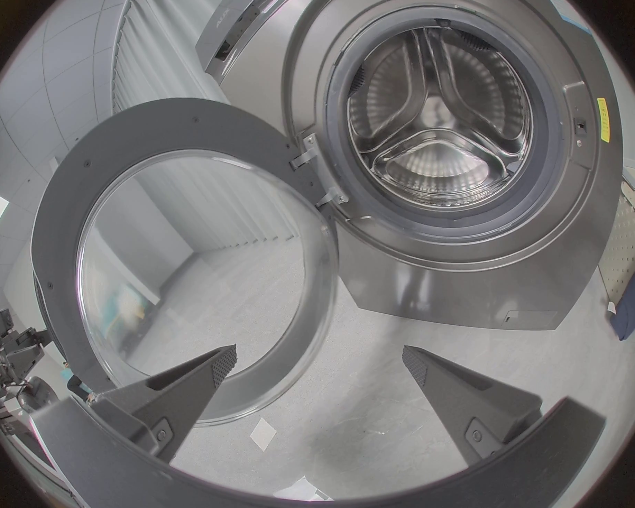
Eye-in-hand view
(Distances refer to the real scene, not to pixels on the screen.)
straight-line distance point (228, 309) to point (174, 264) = 275.5 centimeters
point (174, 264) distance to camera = 283.2 centimeters
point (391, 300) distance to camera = 45.8 centimeters
